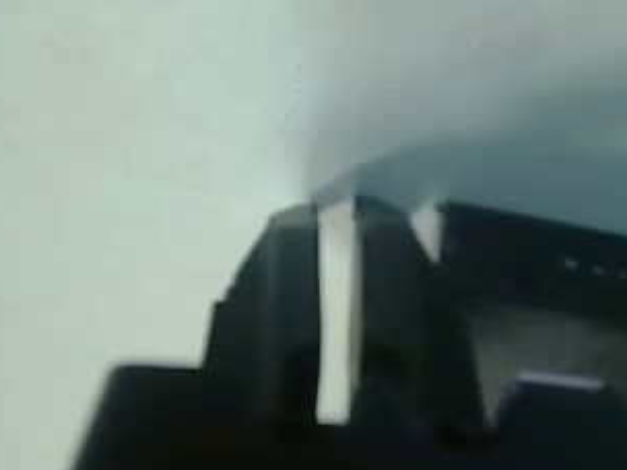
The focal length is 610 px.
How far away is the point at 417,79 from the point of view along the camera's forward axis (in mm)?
102

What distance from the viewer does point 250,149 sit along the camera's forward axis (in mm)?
118

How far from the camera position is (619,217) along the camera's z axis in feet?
0.346

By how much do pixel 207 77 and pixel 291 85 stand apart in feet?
0.052

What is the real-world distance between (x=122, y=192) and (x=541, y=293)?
88 mm

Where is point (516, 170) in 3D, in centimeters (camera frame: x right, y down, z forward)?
(3.5, -1.1, 10.5)

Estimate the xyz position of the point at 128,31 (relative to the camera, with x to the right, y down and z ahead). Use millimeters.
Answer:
(-33, -36, 111)

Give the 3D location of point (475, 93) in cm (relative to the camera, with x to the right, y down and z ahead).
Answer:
(2.7, -2.3, 10.0)

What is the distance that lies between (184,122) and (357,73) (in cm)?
3.6

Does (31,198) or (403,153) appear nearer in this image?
(403,153)

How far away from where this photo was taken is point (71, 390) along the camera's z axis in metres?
0.179

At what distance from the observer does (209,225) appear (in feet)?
0.430

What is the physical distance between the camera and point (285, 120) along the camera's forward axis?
0.368 feet

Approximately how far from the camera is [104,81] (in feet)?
0.388

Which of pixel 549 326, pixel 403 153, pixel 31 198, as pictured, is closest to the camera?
pixel 549 326

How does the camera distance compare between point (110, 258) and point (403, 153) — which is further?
point (110, 258)

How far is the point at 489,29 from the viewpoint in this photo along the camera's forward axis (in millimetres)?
94

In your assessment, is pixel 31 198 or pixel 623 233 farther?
pixel 31 198

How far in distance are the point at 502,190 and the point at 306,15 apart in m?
0.045

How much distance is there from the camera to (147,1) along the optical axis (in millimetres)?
107

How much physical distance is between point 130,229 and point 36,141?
2.6 cm

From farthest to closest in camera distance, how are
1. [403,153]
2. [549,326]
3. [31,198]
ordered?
[31,198]
[403,153]
[549,326]
